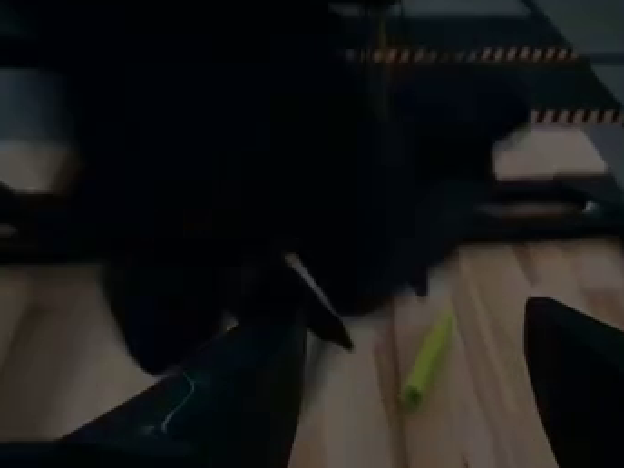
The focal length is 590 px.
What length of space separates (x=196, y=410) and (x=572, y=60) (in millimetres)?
2874

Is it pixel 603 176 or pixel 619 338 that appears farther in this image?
pixel 603 176

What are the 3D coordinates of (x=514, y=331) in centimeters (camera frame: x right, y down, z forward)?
(16.3, 7.8, 46.3)

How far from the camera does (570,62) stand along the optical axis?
8.324 feet

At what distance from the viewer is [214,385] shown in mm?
72

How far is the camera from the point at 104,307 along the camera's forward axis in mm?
485

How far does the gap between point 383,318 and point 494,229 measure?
5.70 inches

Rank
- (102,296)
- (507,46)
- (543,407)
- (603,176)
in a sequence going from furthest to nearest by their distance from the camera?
(507,46) → (603,176) → (102,296) → (543,407)

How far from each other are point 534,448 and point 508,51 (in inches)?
99.04

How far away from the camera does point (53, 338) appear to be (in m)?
0.464

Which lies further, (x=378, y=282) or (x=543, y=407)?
(x=378, y=282)

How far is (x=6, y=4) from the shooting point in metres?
0.729

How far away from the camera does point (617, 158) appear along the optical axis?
80.65 inches

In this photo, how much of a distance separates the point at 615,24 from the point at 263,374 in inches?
132.86

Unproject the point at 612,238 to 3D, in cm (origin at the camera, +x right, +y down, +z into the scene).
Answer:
(28.6, 0.4, 53.8)

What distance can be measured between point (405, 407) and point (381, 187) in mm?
295

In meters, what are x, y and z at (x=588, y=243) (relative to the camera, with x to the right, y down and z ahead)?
(0.261, 0.010, 0.534)

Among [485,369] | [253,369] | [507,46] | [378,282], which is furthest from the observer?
[507,46]

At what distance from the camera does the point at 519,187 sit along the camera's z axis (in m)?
0.566

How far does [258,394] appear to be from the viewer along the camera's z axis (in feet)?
0.249

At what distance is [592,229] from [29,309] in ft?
1.614

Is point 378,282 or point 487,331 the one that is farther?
point 487,331

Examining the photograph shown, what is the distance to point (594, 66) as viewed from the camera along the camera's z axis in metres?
2.552
